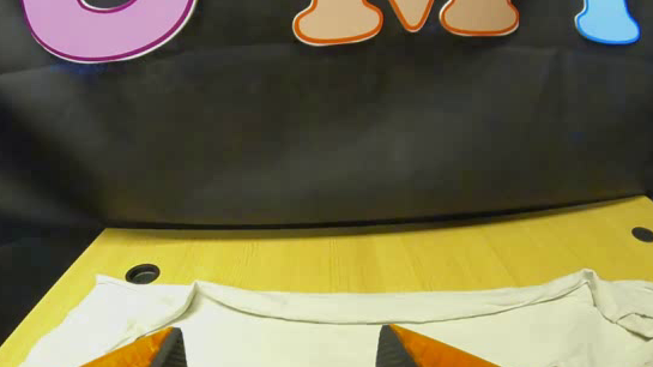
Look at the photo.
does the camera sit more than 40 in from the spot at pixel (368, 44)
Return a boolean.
False
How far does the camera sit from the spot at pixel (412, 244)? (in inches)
23 in
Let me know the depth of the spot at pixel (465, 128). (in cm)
51 cm
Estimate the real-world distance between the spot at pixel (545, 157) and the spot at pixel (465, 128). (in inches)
7 in
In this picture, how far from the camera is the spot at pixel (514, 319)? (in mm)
392 mm
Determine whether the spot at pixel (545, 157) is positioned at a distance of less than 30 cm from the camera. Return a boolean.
False
